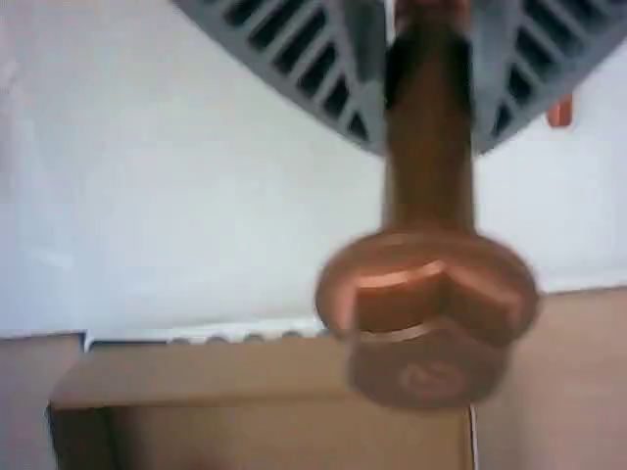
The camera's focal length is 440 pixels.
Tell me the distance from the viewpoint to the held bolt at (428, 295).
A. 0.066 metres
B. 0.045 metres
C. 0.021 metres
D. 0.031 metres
A. 0.066 metres
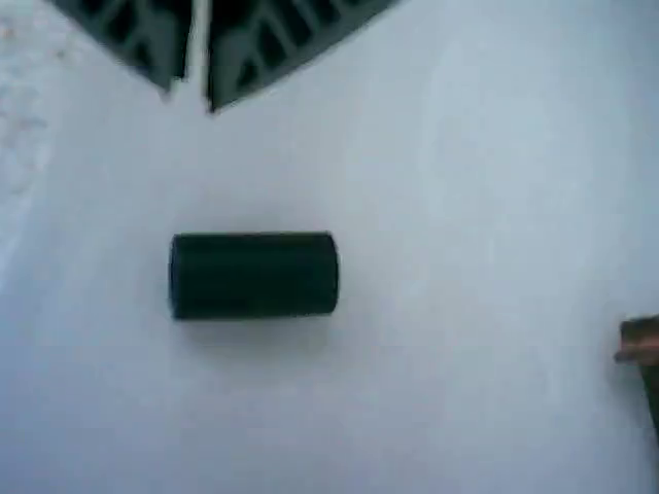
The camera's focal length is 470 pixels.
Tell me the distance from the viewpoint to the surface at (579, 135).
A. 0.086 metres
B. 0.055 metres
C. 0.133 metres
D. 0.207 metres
D. 0.207 metres
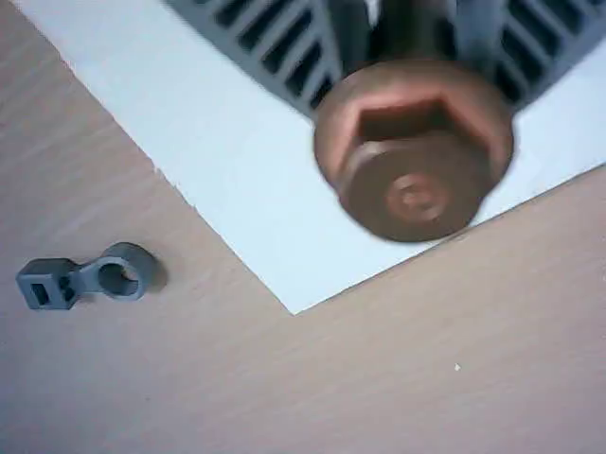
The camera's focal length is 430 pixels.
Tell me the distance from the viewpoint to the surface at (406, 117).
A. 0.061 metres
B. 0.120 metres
A. 0.061 metres
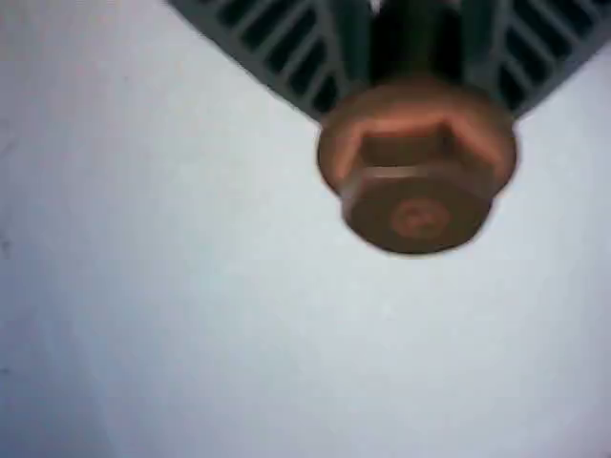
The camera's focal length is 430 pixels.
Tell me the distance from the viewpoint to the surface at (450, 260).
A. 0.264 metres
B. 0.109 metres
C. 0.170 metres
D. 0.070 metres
A. 0.264 metres
